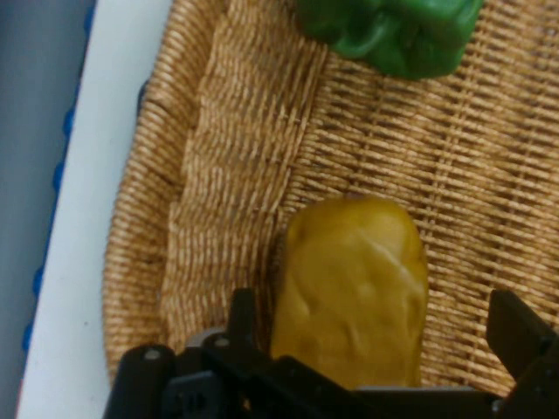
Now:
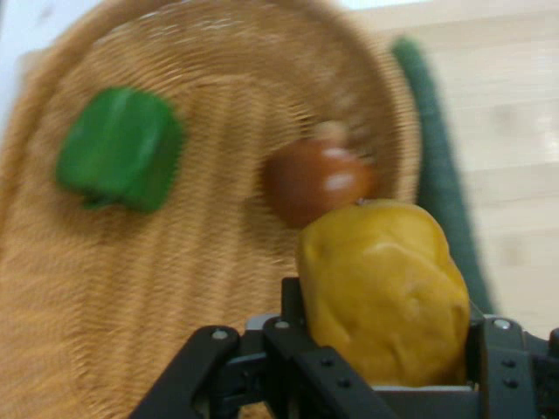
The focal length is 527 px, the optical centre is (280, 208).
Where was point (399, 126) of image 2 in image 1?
out of view
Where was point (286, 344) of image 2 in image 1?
on the gripper
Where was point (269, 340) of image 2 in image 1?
on the gripper
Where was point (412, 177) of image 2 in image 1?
out of view
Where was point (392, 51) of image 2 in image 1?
out of view
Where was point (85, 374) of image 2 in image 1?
hidden
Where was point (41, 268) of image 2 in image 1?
[235, 156]
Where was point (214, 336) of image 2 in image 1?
on the gripper
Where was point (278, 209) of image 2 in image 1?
out of view
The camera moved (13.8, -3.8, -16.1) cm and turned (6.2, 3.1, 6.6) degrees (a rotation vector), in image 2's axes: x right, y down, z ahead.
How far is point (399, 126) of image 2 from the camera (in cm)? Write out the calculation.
Match in image 1: out of view, so can't triangulate
Depth by eye ≈ 32.7 cm
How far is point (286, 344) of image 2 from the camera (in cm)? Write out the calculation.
Match in image 1: it moves with the camera, so can't triangulate
Depth by eye ≈ 12.4 cm
